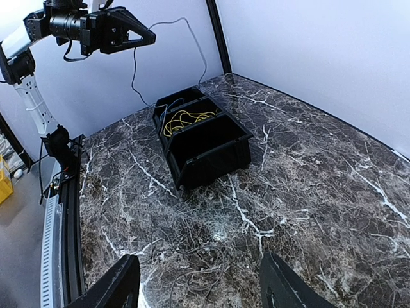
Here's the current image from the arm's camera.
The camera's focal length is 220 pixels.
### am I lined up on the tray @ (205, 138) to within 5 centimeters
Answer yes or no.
no

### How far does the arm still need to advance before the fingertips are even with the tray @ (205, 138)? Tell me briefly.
To be level with the tray @ (205, 138), the gripper must still advance 425 millimeters.

